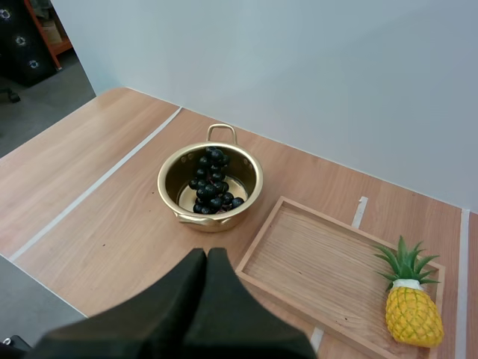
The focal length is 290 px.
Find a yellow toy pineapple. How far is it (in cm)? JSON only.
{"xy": [412, 317], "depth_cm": 33.0}
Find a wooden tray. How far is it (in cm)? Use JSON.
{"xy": [312, 263], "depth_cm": 43.0}
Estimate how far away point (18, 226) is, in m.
0.48
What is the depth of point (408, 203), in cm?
51.5
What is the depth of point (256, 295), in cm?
40.5
